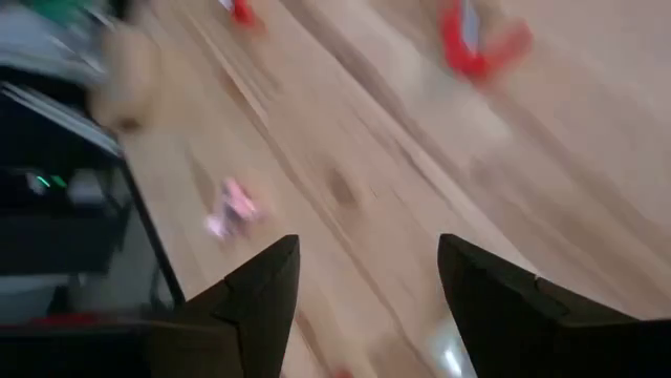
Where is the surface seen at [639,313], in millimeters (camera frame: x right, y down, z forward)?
(138, 58, 157)

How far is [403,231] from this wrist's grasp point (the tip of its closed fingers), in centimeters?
12.6

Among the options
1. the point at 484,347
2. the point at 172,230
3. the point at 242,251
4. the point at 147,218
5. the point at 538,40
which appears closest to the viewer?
the point at 484,347

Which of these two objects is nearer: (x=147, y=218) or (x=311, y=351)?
(x=311, y=351)

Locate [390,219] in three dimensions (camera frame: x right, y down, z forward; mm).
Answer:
(34, 21, 237)

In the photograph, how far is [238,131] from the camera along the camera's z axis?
34.1cm

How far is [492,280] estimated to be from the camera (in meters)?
0.07

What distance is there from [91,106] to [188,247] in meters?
0.29

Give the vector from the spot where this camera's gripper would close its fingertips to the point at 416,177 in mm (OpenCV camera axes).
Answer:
(39, -26, 116)

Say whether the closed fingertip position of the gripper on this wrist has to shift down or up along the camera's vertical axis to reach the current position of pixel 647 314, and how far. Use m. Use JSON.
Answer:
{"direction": "down", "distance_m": 0.039}

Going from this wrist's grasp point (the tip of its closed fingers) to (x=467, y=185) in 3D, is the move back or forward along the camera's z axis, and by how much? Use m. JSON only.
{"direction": "forward", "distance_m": 0.096}

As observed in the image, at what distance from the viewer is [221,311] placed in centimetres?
6.1

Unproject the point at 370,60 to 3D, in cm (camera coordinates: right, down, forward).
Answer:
(2.1, -9.4, 24.8)

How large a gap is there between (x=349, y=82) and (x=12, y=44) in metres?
0.48

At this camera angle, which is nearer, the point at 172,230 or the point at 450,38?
the point at 450,38

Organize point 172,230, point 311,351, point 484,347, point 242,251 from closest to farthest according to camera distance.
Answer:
point 484,347 < point 311,351 < point 242,251 < point 172,230

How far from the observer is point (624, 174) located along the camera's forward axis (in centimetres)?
16.0

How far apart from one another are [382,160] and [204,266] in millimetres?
248

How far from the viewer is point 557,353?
5.7 cm

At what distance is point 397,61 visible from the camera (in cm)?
23.4

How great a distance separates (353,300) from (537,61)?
0.20m

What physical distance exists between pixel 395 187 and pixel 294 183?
9.8 cm

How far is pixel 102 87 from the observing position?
18.67 inches

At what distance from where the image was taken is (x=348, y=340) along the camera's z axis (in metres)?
0.26

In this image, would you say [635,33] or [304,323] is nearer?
[635,33]

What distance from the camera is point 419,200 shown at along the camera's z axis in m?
0.22

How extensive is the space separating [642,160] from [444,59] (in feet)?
0.38
